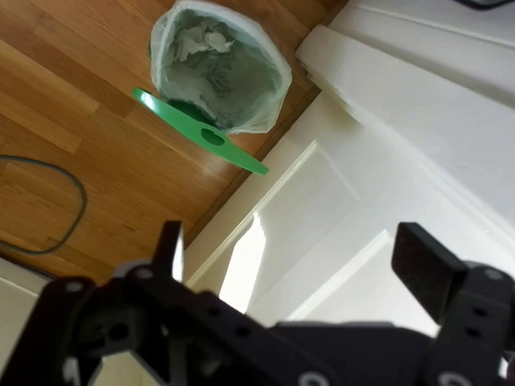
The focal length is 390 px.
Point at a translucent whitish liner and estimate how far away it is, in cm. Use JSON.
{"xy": [250, 75], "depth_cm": 91.5}
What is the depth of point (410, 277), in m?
0.15
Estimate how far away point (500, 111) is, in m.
0.40
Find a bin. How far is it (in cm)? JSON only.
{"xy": [278, 72], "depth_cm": 80.7}
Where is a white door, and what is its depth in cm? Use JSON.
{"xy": [316, 214], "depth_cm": 81.1}
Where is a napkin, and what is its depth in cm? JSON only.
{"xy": [202, 39], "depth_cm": 90.8}
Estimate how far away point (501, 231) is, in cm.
35.6
